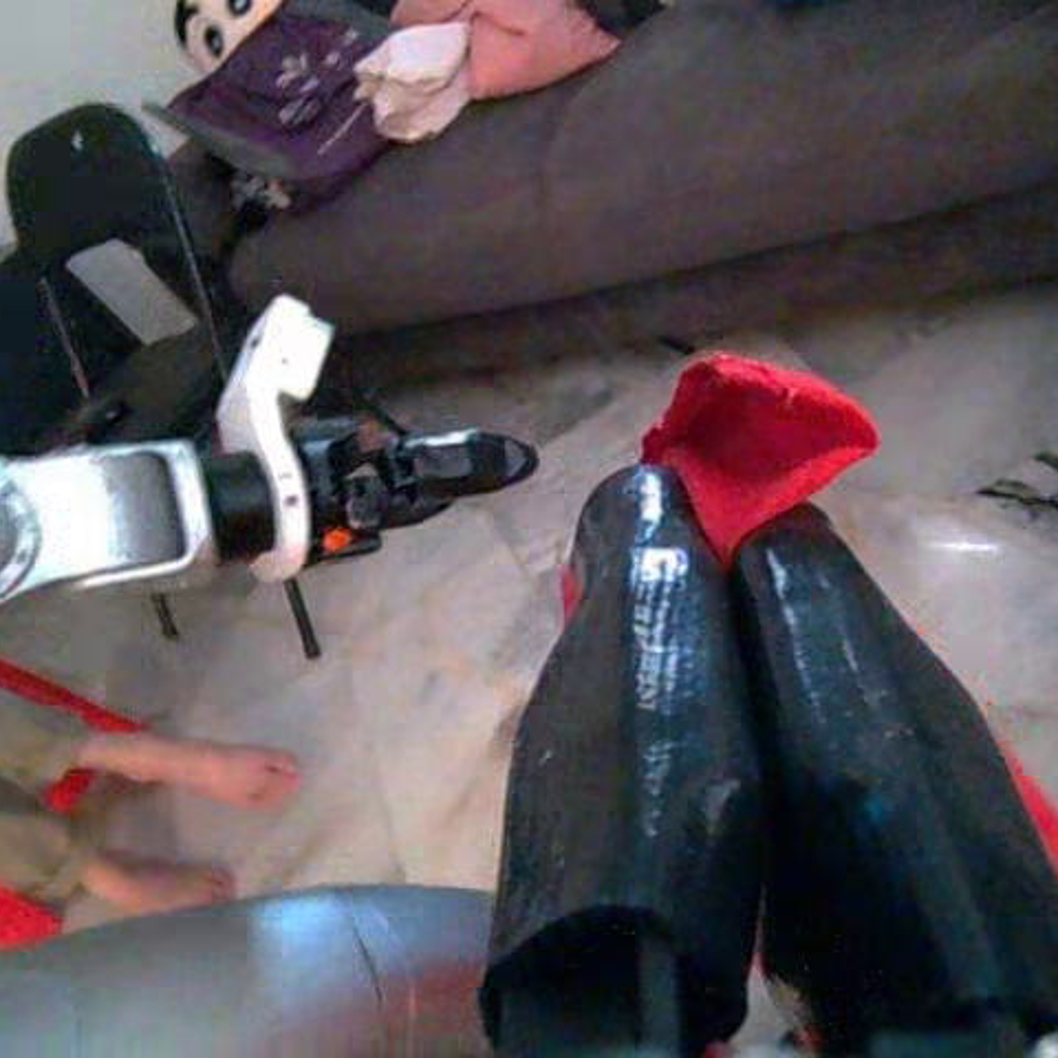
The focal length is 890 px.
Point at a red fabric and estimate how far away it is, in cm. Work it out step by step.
Location: (754, 435)
Edge pixels: (697, 361), (803, 499)
Size in the image = √((803 − 697)² + (499 − 361)²) = 174 px
Actual size ≈ 1.7 cm
Distance from the camera = focal length × actual size ÷ size in the image = 890 × 1.7 ÷ 174 = 8.7 cm
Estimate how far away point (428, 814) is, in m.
1.120
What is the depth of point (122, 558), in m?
0.335
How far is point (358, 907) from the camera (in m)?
0.362
